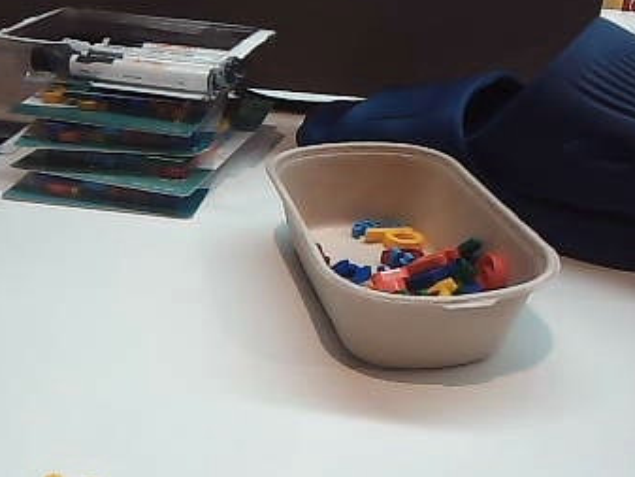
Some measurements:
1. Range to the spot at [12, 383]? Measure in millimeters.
Looking through the camera, the spot at [12, 383] is about 372 millimeters away.
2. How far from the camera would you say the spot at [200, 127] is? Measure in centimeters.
The spot at [200, 127] is at a depth of 57.6 centimeters.
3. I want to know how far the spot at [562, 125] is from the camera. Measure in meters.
The z-distance from the camera to the spot at [562, 125] is 0.492 meters.
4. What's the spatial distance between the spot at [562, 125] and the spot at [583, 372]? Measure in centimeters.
As the crow flies, the spot at [562, 125] to the spot at [583, 372] is 14.9 centimeters.
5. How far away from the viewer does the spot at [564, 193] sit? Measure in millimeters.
The z-distance from the camera to the spot at [564, 193] is 501 millimeters.
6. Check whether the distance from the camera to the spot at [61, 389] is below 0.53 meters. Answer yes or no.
yes
